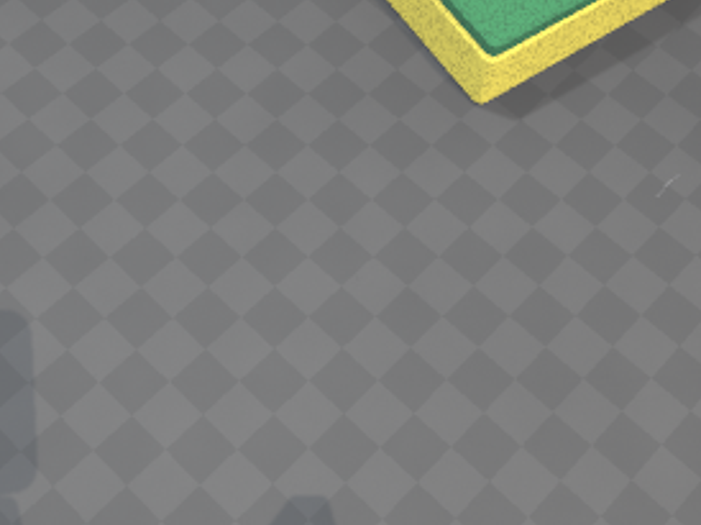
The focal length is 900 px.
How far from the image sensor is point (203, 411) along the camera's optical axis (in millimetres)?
243

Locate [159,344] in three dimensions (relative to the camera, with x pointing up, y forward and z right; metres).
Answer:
(-0.023, 0.252, -0.054)

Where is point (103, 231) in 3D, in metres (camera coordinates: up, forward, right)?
(0.009, 0.267, -0.073)

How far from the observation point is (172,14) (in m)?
0.30

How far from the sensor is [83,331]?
0.828 feet

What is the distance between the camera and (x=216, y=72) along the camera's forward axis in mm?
294

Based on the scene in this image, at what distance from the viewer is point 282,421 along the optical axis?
0.797ft

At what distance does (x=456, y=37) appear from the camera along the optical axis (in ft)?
0.92

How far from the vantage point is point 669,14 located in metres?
0.31

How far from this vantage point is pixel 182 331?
0.25 meters

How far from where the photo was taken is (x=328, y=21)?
305mm
